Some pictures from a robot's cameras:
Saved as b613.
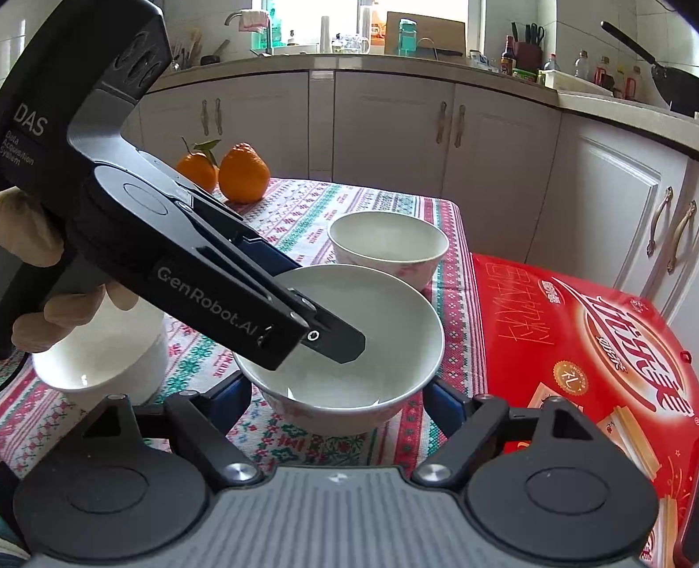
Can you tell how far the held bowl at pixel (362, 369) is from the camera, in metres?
0.184
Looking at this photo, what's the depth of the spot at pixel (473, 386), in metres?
0.217
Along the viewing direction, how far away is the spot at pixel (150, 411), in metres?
0.083
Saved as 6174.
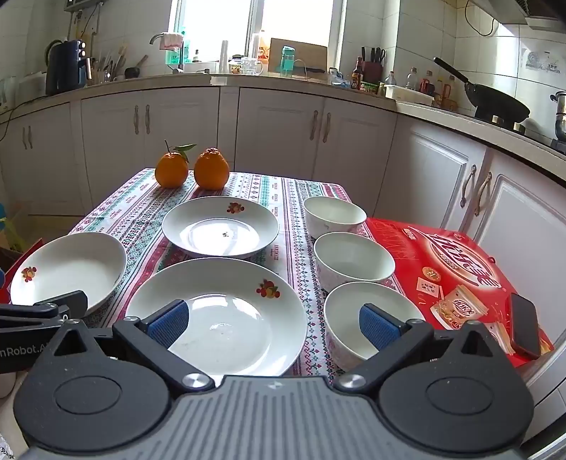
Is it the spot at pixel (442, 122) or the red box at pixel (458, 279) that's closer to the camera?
red box at pixel (458, 279)
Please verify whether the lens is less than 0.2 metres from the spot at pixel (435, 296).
no
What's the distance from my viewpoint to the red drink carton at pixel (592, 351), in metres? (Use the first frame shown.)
0.262
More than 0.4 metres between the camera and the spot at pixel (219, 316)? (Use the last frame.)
no
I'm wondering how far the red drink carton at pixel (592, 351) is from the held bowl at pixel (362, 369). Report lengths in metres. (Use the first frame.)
0.253
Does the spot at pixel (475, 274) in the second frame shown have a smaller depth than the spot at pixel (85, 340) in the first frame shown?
no
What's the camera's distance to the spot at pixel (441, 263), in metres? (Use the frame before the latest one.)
0.361
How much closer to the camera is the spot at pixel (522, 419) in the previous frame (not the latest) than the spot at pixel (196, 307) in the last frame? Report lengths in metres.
0.195
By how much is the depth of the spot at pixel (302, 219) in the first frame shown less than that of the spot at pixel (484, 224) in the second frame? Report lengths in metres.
0.184
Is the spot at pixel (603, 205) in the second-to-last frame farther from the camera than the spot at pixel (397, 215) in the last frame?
no
